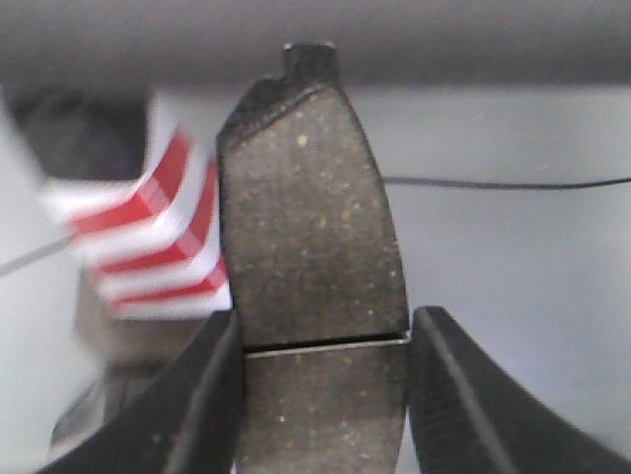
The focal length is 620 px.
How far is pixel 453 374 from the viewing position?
93 millimetres

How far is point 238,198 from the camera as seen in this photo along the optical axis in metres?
0.12

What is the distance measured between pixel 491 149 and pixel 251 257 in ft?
3.60

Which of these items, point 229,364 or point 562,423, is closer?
point 562,423

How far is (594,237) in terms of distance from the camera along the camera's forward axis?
109.8 cm

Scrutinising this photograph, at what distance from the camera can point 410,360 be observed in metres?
0.12

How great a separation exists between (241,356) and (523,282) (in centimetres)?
101.6

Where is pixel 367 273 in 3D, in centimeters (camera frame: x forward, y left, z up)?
(12.9, -1.1, -0.8)

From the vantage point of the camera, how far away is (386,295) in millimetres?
130

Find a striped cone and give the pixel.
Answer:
[143, 230]

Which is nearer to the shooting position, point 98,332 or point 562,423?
point 562,423

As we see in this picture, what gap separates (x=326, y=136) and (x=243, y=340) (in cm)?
4.5

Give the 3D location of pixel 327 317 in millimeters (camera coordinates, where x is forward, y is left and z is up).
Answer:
(130, -2, -17)

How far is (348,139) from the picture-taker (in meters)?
0.12

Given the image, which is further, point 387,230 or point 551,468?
point 387,230

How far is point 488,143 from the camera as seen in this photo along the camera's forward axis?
1.16 m

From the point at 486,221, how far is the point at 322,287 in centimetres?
101.9

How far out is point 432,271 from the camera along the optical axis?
1077 millimetres
